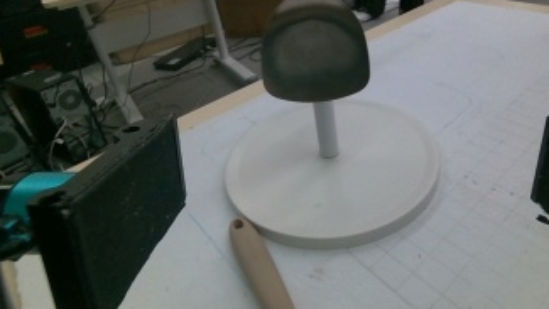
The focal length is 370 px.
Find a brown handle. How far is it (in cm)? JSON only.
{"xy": [252, 255], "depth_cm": 27.0}
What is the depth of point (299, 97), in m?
0.281
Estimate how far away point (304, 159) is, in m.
0.357
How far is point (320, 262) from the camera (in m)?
0.273
